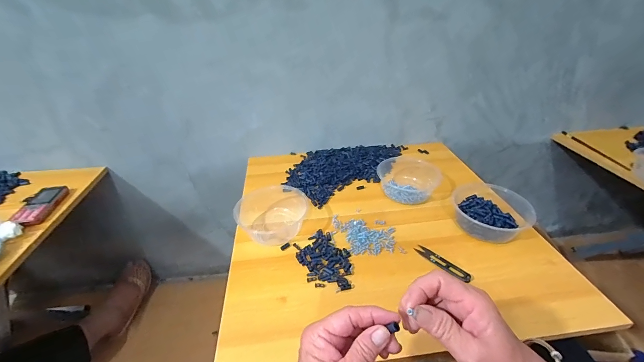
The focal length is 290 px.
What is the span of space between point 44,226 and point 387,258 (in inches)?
27.61

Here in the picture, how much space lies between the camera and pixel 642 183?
0.639m

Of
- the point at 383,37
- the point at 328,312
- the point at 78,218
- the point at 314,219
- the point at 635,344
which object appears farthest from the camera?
the point at 78,218

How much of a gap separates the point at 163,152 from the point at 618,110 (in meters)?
1.424

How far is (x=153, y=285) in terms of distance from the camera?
0.989 m

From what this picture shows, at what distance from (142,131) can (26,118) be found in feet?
0.843

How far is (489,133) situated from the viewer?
836mm

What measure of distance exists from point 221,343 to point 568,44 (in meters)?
0.925

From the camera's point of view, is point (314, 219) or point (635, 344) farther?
point (635, 344)

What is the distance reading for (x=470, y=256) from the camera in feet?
1.668

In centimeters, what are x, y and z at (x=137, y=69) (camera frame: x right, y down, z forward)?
(-40.8, -24.7, 64.0)

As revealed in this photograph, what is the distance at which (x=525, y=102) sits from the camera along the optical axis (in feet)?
2.538

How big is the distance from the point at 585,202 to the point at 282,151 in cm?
100.8

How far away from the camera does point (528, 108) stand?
785 mm

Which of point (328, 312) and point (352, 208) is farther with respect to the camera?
point (352, 208)

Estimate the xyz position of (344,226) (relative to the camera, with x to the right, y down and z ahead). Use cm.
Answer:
(4.5, 9.2, 57.7)

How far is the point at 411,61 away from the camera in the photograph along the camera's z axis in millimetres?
707

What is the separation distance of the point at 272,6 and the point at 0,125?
0.708 metres

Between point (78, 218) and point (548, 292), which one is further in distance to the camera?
point (78, 218)

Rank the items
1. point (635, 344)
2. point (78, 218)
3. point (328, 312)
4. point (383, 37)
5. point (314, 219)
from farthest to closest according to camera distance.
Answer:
1. point (78, 218)
2. point (635, 344)
3. point (383, 37)
4. point (314, 219)
5. point (328, 312)

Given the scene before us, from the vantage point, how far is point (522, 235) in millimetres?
548

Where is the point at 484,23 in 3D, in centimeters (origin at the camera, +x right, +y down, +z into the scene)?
(36.9, -35.6, 65.4)

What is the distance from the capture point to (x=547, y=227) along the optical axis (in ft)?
3.479
